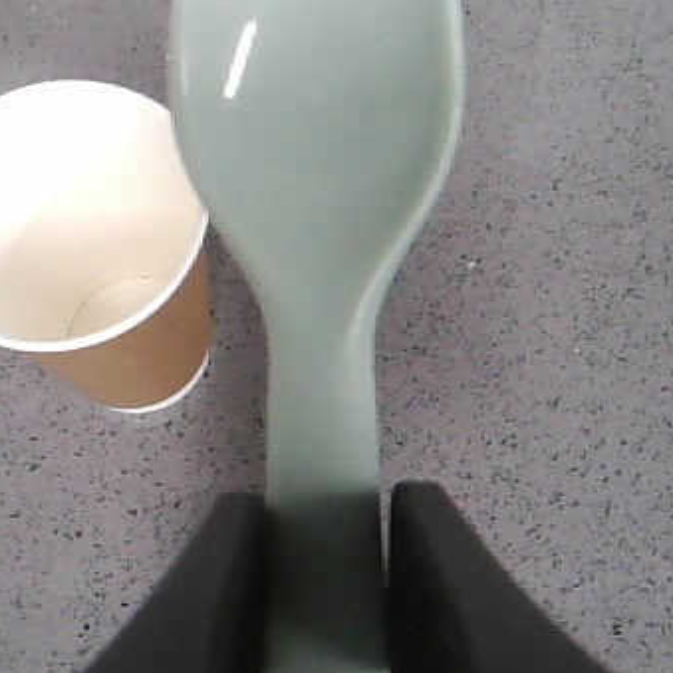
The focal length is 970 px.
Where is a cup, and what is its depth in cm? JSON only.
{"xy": [58, 219], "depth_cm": 36.3}
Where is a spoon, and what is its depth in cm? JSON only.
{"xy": [314, 6], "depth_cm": 13.1}
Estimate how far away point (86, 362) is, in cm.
30.1
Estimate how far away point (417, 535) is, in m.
0.101
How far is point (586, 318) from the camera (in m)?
0.416
